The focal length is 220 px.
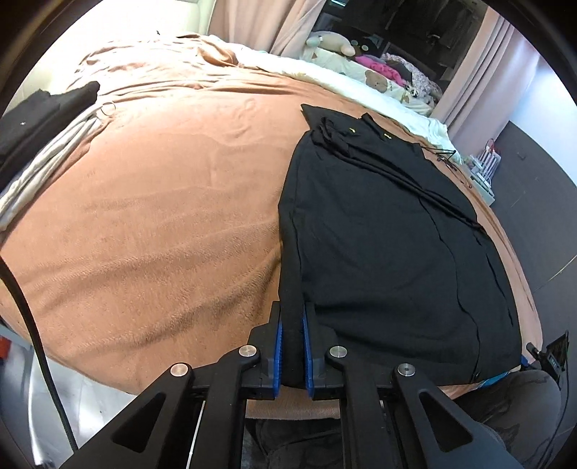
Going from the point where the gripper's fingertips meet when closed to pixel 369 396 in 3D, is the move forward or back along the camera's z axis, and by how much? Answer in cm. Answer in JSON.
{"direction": "back", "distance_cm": 7.6}

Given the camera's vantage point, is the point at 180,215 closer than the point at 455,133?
Yes

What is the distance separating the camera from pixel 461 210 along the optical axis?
0.41 meters

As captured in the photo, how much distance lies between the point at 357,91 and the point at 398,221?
88.0 cm

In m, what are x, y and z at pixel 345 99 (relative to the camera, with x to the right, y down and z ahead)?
(0.234, -0.633, 0.753)

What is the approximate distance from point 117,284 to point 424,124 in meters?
1.45

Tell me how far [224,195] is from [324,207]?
0.365ft

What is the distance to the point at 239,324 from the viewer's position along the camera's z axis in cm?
15.0

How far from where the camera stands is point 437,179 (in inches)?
18.60

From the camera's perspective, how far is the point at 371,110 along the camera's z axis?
78.8 cm

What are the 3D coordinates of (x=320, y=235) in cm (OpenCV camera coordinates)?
(3.0, -1.4, 21.3)

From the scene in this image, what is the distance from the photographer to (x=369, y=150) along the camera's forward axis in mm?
386

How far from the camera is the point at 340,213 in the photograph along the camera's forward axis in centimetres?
25.4

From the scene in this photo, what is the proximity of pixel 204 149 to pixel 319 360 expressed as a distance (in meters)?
0.28

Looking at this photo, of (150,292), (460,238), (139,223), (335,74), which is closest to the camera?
(150,292)

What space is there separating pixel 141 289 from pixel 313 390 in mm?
140

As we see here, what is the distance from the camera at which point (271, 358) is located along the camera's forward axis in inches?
3.03

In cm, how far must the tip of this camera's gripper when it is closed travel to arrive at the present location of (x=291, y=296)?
2.6

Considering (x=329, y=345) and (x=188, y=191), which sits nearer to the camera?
(x=329, y=345)

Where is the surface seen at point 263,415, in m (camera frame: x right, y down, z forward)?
(-0.018, 0.113, 0.121)

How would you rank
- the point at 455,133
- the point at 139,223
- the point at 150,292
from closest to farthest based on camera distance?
the point at 150,292 → the point at 139,223 → the point at 455,133

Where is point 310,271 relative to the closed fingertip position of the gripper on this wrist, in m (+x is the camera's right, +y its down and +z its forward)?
(0.018, -0.017, 0.053)

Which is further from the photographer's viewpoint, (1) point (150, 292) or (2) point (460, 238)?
(2) point (460, 238)

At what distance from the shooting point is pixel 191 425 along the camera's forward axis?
0.05 metres

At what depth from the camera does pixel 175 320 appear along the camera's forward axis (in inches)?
5.29

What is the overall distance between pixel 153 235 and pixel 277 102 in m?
0.50

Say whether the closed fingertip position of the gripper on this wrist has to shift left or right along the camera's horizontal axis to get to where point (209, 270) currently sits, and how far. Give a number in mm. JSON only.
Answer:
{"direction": "left", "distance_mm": 63}
